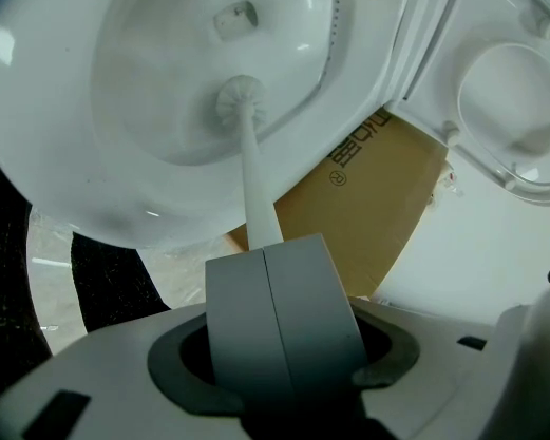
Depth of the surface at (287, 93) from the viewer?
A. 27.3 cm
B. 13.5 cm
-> A
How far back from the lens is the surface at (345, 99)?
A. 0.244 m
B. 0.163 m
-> A
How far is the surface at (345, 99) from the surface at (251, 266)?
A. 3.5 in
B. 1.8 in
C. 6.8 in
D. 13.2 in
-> D
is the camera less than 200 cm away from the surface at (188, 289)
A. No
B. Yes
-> B
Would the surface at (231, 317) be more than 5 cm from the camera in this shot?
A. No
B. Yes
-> B
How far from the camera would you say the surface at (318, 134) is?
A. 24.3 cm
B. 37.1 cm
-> A
